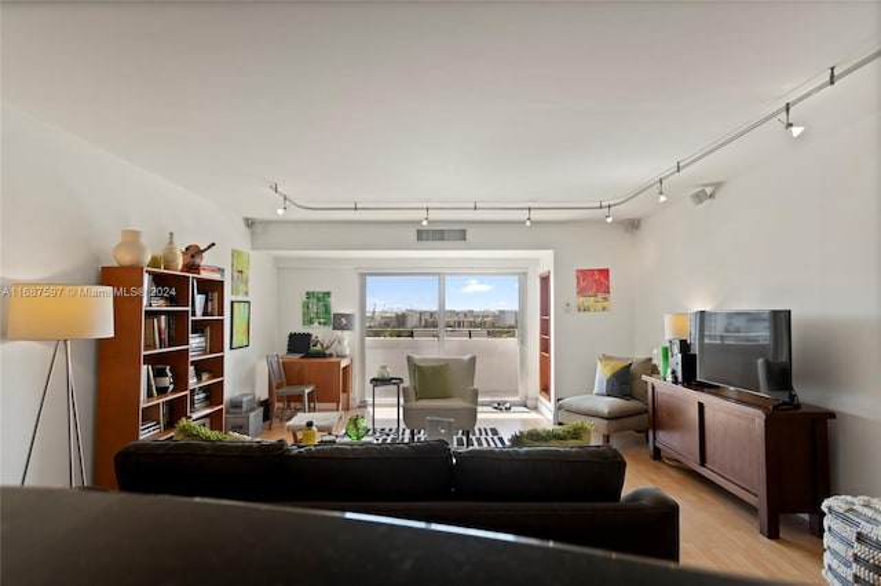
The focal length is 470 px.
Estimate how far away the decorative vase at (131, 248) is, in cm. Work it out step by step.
Endpoints: (131, 229), (131, 266)
Physical size ≈ 27.0 cm
Size in pixels = 266 − 229 = 37 px
Depth = focal length × physical size ÷ size in pixels = 470 × 27.0 ÷ 37 = 343.0 cm
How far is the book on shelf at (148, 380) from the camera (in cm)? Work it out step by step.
Endpoints: (144, 364), (149, 397)
Physical size ≈ 26.2 cm
Size in pixels = √((149 − 144)² + (397 − 364)²) = 33 px
Depth = focal length × physical size ÷ size in pixels = 470 × 26.2 ÷ 33 = 373.2 cm
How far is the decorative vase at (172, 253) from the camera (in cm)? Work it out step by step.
Endpoints: (172, 231), (172, 271)
Physical size ≈ 32.1 cm
Size in pixels = 271 − 231 = 40 px
Depth = focal length × physical size ÷ size in pixels = 470 × 32.1 ÷ 40 = 377.2 cm
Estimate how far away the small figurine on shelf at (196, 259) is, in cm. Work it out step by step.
Endpoints: (211, 242), (193, 273)
Physical size ≈ 32.3 cm
Size in pixels = √((211 − 193)² + (273 − 242)²) = 36 px
Depth = focal length × physical size ÷ size in pixels = 470 × 32.3 ÷ 36 = 421.7 cm
